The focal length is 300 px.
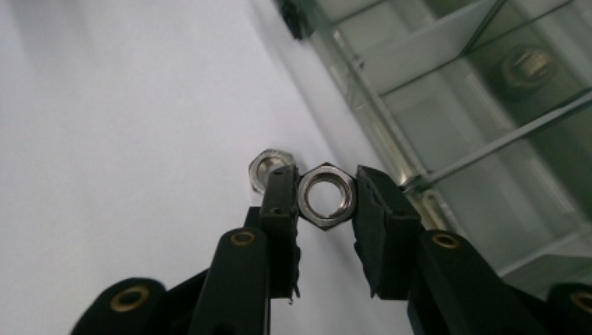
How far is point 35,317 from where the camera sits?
142 mm

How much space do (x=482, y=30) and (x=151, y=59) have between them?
167mm

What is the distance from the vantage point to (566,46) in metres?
0.144

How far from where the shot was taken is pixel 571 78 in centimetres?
14.0

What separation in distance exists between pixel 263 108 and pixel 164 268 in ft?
0.296

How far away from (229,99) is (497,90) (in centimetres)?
13.1

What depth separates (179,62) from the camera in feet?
0.546

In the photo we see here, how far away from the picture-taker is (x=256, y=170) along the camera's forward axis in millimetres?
134

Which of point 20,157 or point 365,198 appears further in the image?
point 20,157

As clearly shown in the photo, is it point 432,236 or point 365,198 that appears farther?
point 365,198

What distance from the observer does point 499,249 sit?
5.02 inches

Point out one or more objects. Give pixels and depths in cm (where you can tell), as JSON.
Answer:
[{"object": "clear grey compartment box", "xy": [490, 105]}, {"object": "silver hex nut", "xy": [324, 196], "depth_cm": 12.9}]

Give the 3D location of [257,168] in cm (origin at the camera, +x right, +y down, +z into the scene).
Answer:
(-1.7, 0.0, 13.4)

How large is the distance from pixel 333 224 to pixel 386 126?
0.064 m

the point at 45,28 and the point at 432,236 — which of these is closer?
the point at 432,236

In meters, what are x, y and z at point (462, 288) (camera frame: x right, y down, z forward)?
(0.030, 0.021, 0.053)

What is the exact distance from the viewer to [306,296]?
0.429ft

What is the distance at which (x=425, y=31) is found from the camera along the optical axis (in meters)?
0.111
